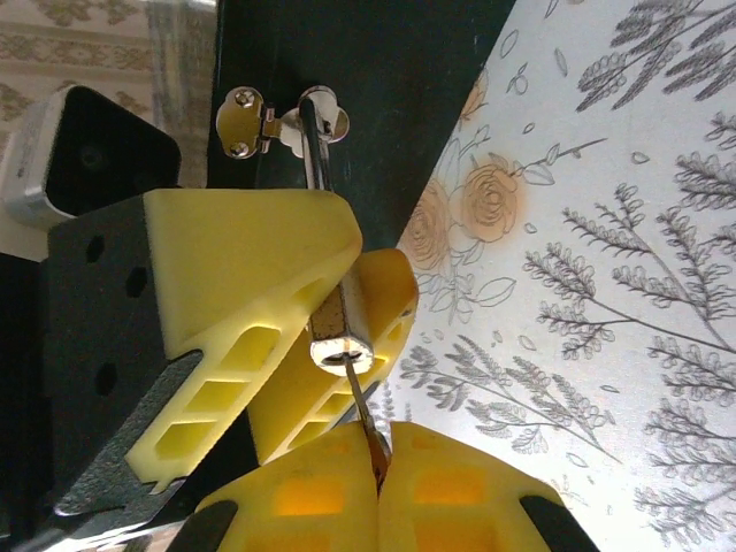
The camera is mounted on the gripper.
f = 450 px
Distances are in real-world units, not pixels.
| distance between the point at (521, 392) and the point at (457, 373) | 1.3 inches |
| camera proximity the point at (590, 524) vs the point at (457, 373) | The point at (590, 524) |
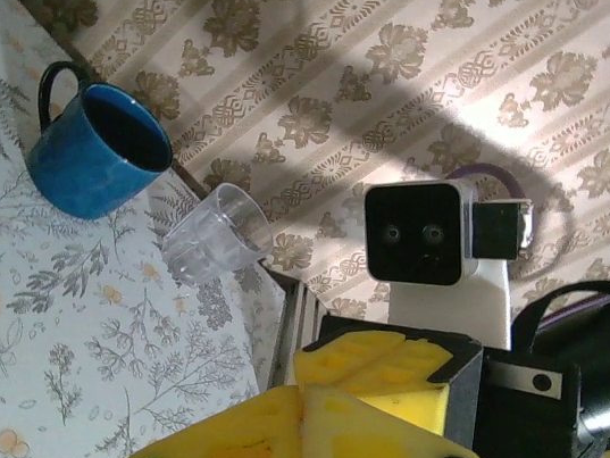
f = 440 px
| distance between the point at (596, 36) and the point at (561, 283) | 13.0 inches |
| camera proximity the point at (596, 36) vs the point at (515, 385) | The point at (515, 385) |
